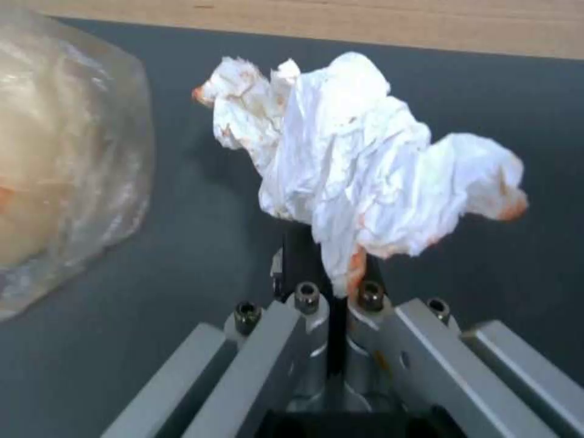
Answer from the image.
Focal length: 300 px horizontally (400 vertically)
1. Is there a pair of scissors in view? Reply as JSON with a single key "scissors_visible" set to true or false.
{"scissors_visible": false}
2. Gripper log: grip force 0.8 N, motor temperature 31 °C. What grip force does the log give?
0.8 N
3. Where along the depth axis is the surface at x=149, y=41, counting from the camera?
17.2 cm
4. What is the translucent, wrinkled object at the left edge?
A plastic bag
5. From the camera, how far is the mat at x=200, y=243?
11.5 cm
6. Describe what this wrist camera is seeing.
The metal jaws of a gripper reach in from the bottom of the view, with a wadded piece of white paper with orange-red stains at their tips. A cloudy see-through plastic bag sits on the left. The surface below is dark grey, with a strip of light brown along the far edge.
